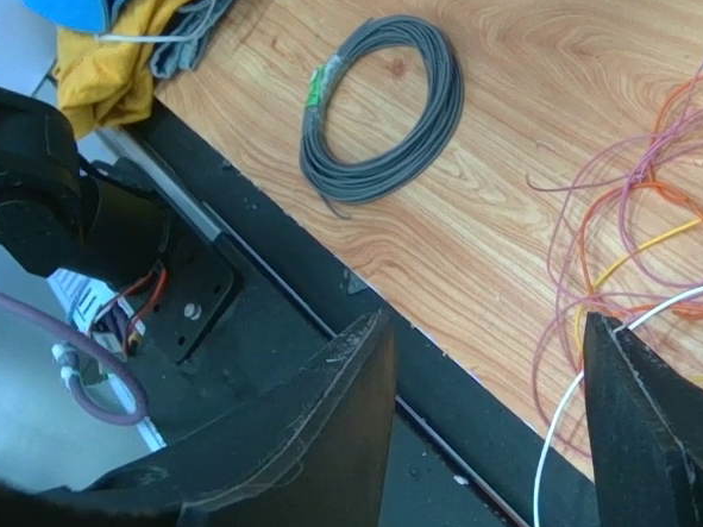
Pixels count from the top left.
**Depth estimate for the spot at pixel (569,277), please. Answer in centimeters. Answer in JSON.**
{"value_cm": 35.9}

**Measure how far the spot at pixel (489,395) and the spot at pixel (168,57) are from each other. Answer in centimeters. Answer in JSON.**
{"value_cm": 40.4}

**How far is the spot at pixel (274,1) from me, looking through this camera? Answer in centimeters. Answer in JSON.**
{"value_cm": 59.4}

